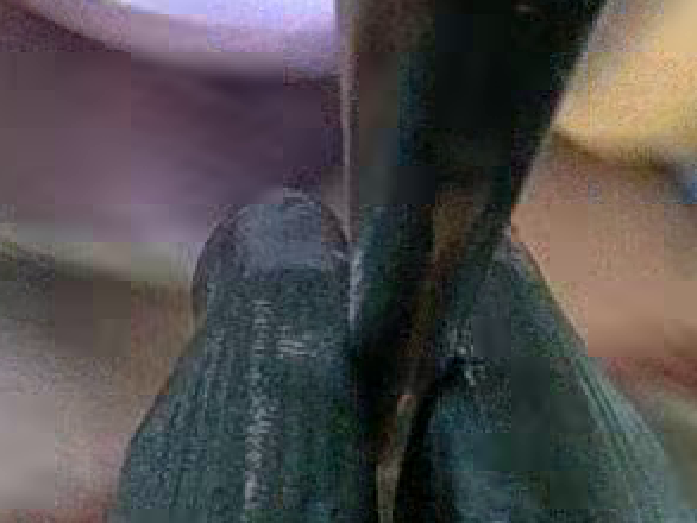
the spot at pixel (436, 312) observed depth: 63 mm
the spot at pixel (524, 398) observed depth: 64 mm
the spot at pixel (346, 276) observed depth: 73 mm
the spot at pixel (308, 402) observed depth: 62 mm
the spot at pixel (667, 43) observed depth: 242 mm
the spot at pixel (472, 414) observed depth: 64 mm
